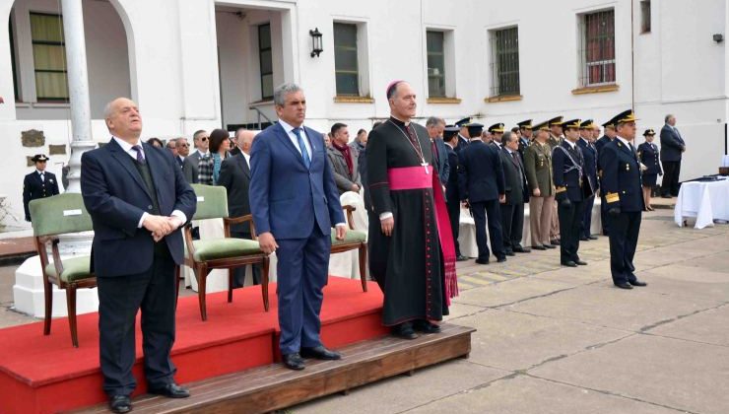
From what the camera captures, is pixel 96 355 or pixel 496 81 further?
pixel 496 81

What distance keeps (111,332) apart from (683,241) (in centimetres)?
972

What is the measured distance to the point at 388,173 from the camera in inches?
225

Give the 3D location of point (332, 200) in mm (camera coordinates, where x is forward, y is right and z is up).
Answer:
(5270, -214, 43)

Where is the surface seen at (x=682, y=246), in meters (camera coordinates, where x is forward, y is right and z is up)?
(11.15, 4.50, -0.56)

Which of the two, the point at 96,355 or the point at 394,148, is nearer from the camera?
the point at 96,355

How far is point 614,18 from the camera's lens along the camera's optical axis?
18.4 m

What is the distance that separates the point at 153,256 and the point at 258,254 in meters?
1.91

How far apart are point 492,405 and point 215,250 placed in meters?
2.41

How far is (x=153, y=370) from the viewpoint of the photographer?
438cm

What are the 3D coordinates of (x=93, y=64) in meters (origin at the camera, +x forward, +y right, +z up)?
(16.03, -5.52, 2.90)

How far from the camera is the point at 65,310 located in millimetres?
7371

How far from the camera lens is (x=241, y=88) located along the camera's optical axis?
18.0 metres

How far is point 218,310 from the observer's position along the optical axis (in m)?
5.80

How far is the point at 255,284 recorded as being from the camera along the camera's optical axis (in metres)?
8.03

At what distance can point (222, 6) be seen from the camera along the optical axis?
16719 millimetres

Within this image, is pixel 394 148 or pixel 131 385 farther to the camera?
pixel 394 148

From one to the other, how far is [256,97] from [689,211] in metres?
9.52

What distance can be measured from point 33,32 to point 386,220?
1207 centimetres

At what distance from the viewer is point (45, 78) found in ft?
50.1

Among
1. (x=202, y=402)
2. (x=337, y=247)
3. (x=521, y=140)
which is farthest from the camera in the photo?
(x=521, y=140)

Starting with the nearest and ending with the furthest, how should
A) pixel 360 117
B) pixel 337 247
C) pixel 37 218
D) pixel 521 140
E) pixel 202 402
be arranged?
pixel 202 402, pixel 37 218, pixel 337 247, pixel 521 140, pixel 360 117

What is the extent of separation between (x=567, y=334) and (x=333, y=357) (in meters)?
2.25
